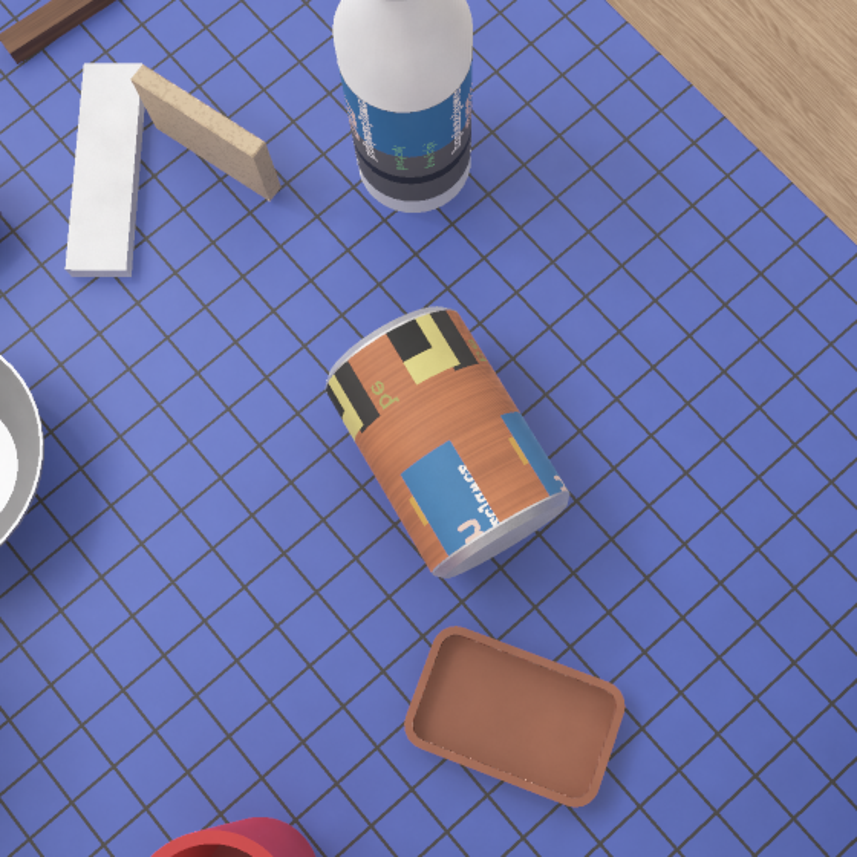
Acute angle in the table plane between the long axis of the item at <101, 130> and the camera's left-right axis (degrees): 89
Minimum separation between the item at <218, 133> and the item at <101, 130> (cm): 0.8
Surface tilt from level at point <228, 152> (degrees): 90
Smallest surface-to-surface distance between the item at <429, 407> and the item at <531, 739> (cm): 2.4
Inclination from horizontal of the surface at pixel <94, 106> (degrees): 0
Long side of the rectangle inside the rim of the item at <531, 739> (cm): 8.8
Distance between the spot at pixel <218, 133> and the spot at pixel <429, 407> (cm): 17.9
